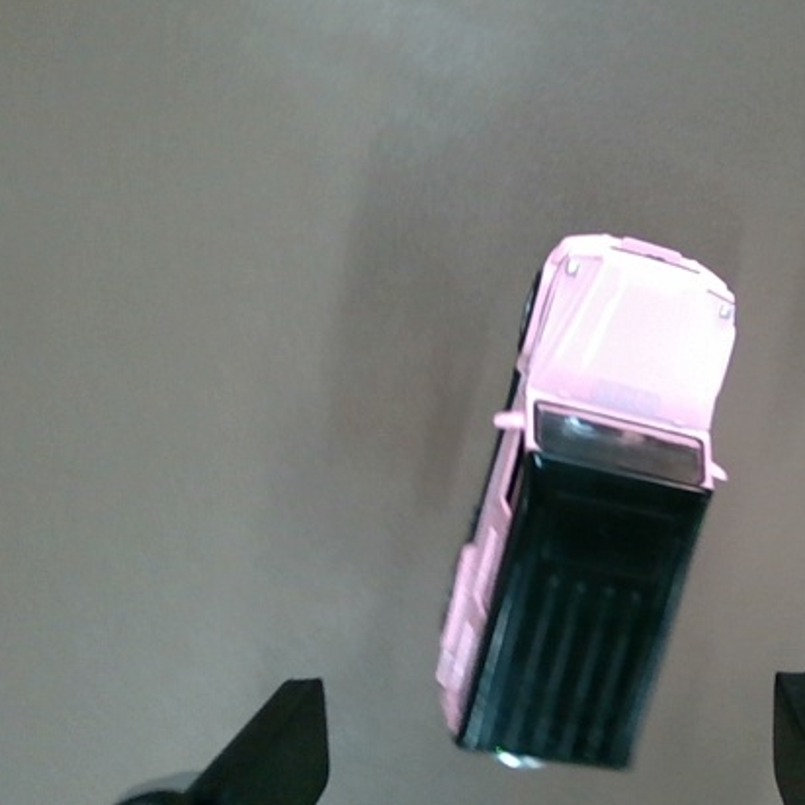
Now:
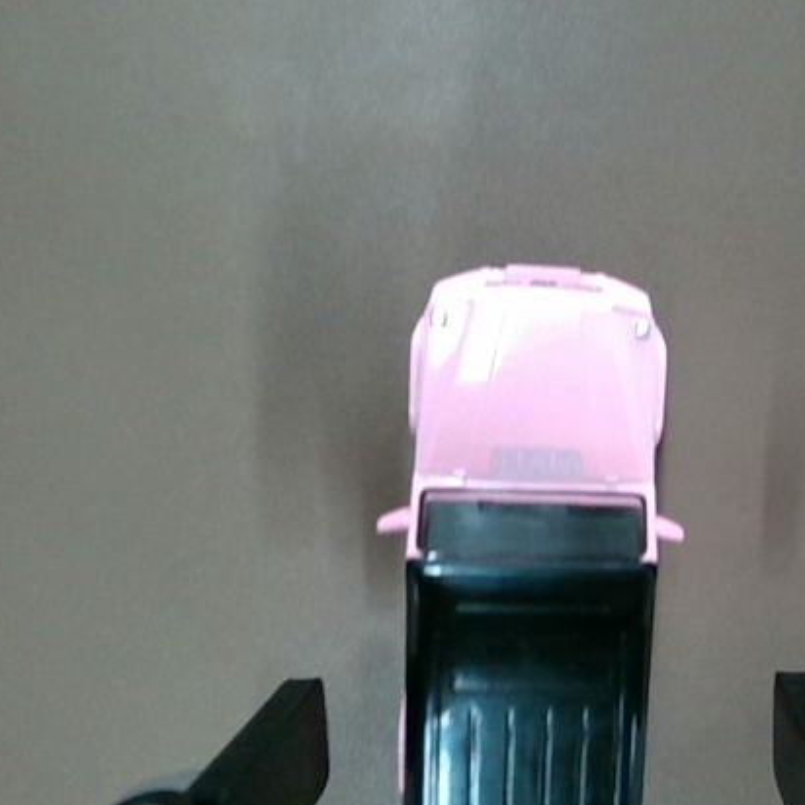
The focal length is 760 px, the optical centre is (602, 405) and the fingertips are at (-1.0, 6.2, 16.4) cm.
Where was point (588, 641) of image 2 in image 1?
[651, 538]
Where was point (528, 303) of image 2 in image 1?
[643, 271]
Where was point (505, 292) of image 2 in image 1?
[626, 258]
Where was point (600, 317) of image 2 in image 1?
[697, 295]
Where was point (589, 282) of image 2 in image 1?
[688, 265]
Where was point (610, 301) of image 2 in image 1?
[705, 285]
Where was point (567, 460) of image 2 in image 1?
[649, 400]
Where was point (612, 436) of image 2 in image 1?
[686, 390]
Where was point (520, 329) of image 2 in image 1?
[634, 290]
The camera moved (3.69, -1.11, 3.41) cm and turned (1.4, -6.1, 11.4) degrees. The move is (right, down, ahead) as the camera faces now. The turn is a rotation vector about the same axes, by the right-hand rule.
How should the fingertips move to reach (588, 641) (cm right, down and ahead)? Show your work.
Same point in image 1: (651, 538)
Lens distortion: small
Corrected for the turn = (651, 538) rotated by (-1.4, 6.1, -11.4) degrees = (761, 538)
Parallax in x = 761 - 588 = 173 px
Pixels from centre = 761 - 602 = 159 px
Depth = (focal length * move right - pixels from centre * move ahead) / parallax = (760 * 3.69 - 159 * 3.41) / 173 = (2804.4 - 542.19) / 173 = 2262.21 / 173 = 13.1 cm
Right of the camera = (x - centre x) * depth / focal length = (588 - 602) * 13.1 / 760 = -0.2 cm
Down from the camera = (y - centre y) * depth / focal length = (641 - 405) * 13.1 / 760 = 4.1 cm
From the fingertips = (right, down, depth) - fingertips = (-0.2, 4.1, 13.1) - (-1.0, 6.2, 16.4) = (0.8, -2.1, -3.3) cm
Would the fingertips close on that exact spot? no
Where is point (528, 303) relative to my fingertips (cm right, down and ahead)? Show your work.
Same point in image 1: (643, 271)
Lens distortion: small
Corrected for the turn = (643, 271) rotated by (-1.4, 6.1, -11.4) degrees = (698, 275)
Parallax in x = 698 - 528 = 170 px
Pixels from centre = 698 - 602 = 96 px
Depth = (focal length * move right - pixels from centre * move ahead) / parallax = (760 * 3.69 - 96 * 3.41) / 170 = (2804.4 - 327.36) / 170 = 2477.04 / 170 = 14.6 cm
Right of the camera = (x - centre x) * depth / focal length = (528 - 602) * 14.6 / 760 = -1.4 cm
Down from the camera = (y - centre y) * depth / focal length = (303 - 405) * 14.6 / 760 = -2.0 cm
From the fingertips = (right, down, depth) - fingertips = (-1.4, -2.0, 14.6) - (-1.0, 6.2, 16.4) = (-0.4, -8.2, -1.8) cm
Would the fingertips close on that exact spot? no
